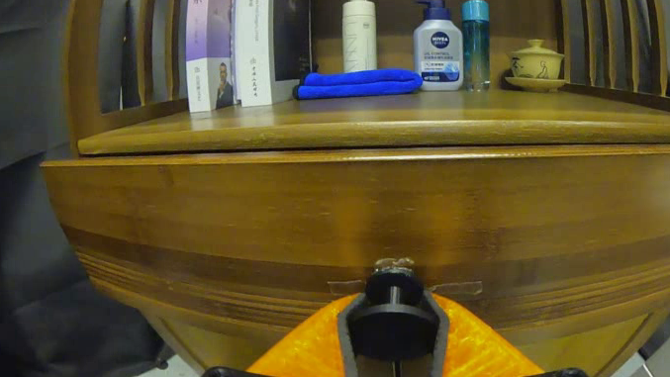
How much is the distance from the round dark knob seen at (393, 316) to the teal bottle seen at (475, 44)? ~37.1 centimeters
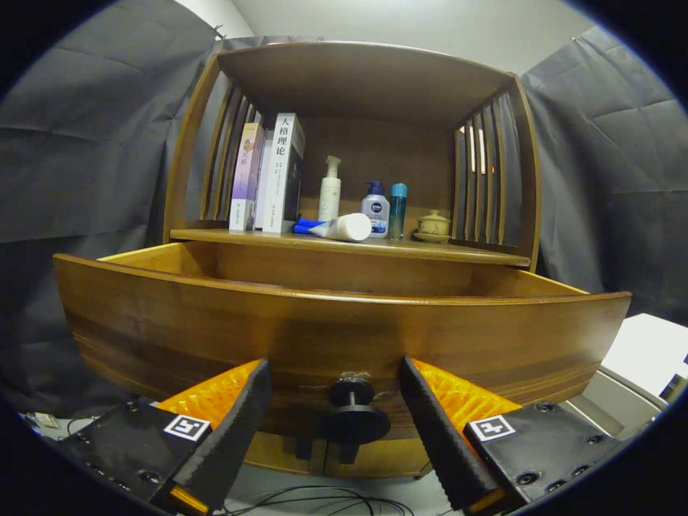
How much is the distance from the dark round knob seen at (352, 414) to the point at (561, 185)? ~140.6 centimeters
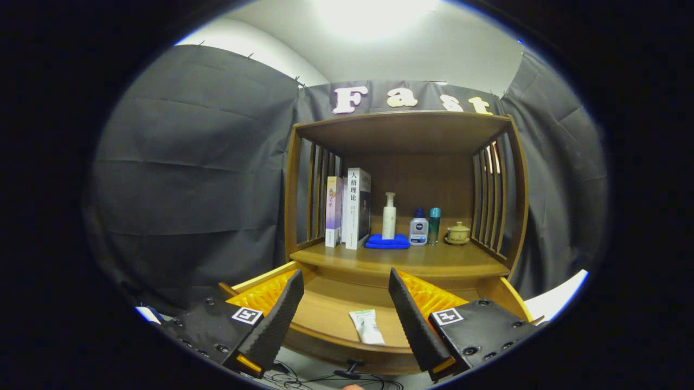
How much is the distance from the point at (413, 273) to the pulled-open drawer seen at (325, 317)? ~21.6 centimeters
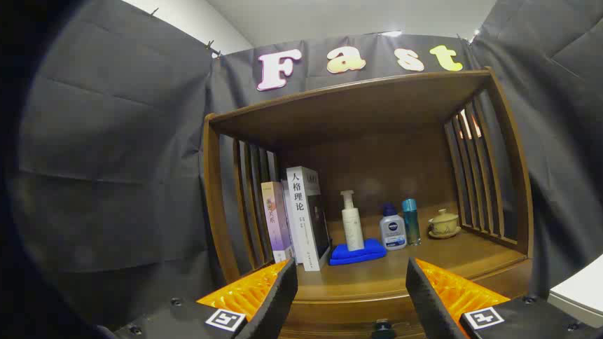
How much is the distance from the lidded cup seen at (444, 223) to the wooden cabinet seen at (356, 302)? ~34.3 centimeters
